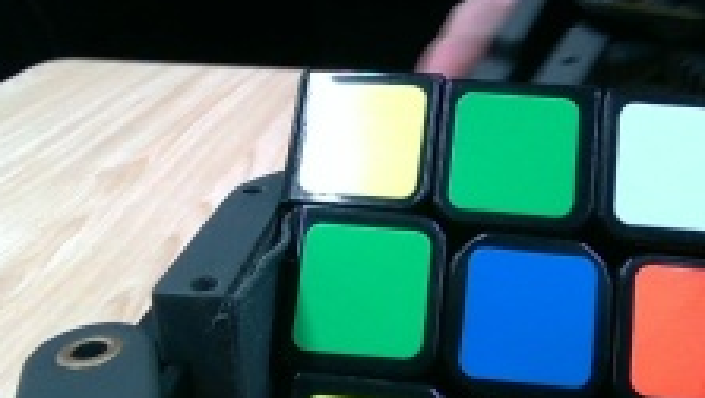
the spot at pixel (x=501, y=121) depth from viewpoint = 91 mm
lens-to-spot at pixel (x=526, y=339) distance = 84 mm
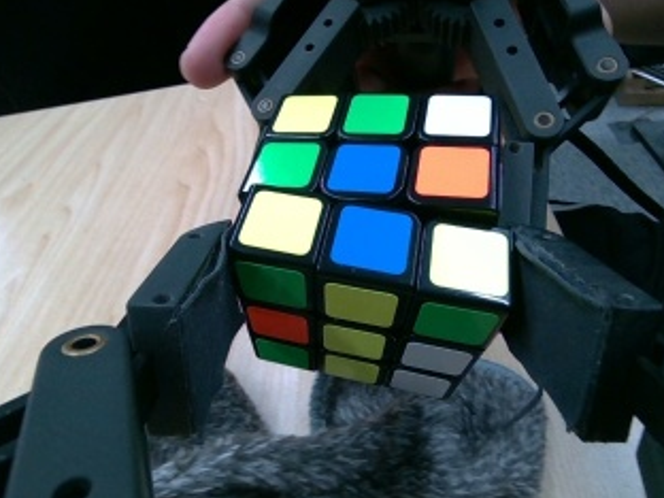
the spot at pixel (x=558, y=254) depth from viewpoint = 81 mm
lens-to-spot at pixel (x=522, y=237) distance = 90 mm
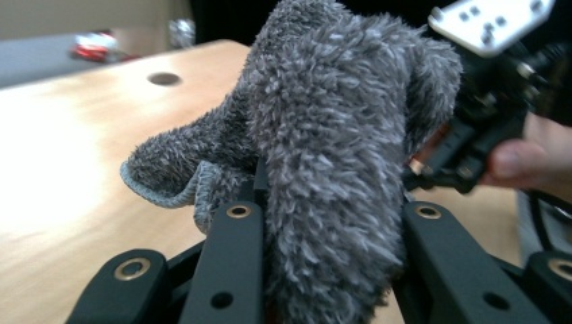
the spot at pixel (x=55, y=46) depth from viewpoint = 1943 mm
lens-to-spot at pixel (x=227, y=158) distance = 123 mm
